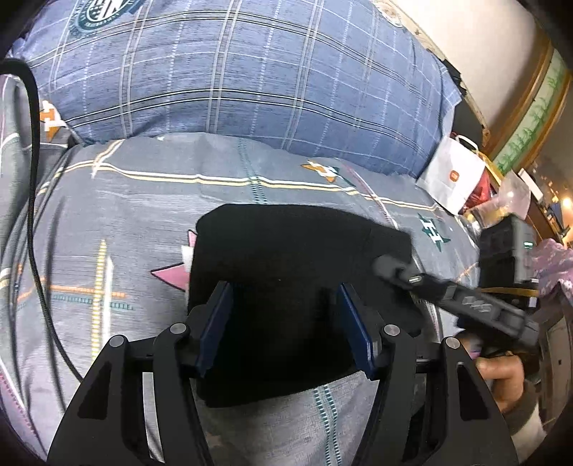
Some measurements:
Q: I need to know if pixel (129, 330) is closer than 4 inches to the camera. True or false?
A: False.
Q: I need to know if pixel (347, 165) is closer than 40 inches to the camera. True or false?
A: True.
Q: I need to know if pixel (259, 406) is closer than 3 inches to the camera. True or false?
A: False.
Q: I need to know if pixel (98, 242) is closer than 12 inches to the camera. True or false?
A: True.
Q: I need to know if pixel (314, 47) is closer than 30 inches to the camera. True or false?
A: True.
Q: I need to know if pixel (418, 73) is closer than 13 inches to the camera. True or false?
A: False.
